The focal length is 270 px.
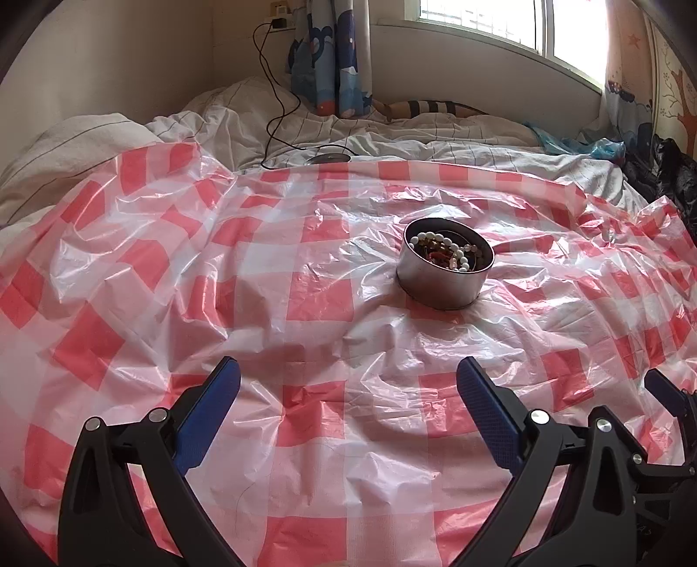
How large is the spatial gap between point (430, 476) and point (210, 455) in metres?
0.148

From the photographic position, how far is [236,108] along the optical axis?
21.76 inches

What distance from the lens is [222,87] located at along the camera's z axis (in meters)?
0.586

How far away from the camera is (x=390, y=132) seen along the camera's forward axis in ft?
2.244

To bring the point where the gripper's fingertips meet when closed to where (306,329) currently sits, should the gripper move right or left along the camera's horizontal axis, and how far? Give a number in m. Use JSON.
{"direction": "left", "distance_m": 0.032}

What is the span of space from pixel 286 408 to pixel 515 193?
1.669 feet

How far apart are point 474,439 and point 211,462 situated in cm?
18.1

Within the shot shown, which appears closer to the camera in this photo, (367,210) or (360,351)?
(360,351)

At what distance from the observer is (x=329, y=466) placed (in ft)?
0.461

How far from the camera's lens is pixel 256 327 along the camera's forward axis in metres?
0.217

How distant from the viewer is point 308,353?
0.206 m

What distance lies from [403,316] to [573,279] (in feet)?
0.755

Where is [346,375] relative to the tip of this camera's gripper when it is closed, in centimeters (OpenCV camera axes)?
(0.0, 3.5, 6.8)

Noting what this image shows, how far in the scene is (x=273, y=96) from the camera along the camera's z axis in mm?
614

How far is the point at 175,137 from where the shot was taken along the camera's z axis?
36.8cm

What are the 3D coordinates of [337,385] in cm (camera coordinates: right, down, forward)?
(-0.6, 7.6, 19.1)

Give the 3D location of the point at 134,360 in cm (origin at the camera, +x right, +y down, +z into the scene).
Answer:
(-18.2, 6.5, 17.2)

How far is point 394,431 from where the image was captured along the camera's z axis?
16.1 centimetres

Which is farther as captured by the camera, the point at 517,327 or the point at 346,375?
the point at 517,327

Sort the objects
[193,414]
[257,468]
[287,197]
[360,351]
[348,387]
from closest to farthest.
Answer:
1. [193,414]
2. [257,468]
3. [348,387]
4. [360,351]
5. [287,197]

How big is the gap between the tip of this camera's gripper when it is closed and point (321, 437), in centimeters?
7.3

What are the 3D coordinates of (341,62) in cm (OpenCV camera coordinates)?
(-1.4, -65.0, 59.0)

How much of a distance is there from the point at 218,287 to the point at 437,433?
0.236 m

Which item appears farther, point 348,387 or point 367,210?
point 367,210

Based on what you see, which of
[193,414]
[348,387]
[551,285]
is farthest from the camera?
[551,285]

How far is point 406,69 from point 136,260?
1.016 m

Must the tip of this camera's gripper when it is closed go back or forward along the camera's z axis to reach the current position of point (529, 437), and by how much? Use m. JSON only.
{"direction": "back", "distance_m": 0.074}
